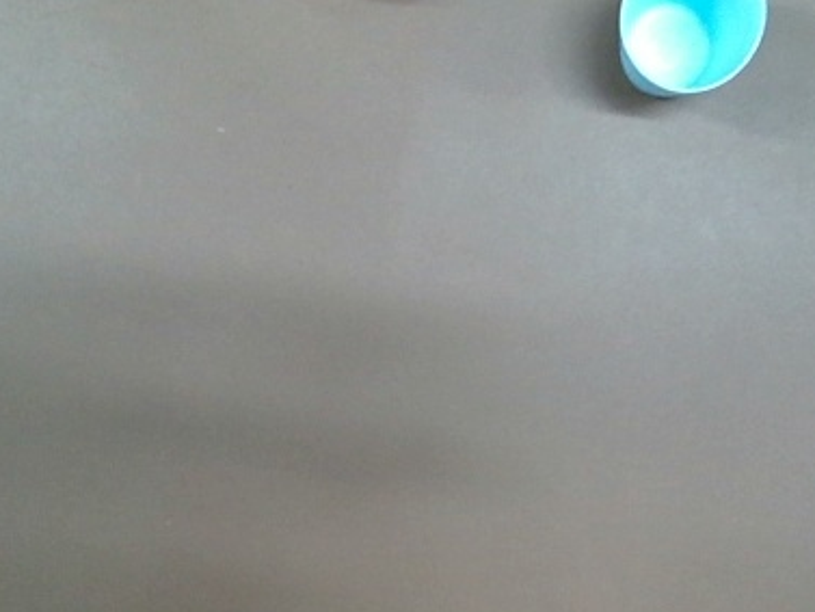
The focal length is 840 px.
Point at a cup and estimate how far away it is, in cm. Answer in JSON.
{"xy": [695, 5], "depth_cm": 49.6}
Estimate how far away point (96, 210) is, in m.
0.555
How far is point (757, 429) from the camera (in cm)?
56.1
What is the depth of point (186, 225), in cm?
55.3
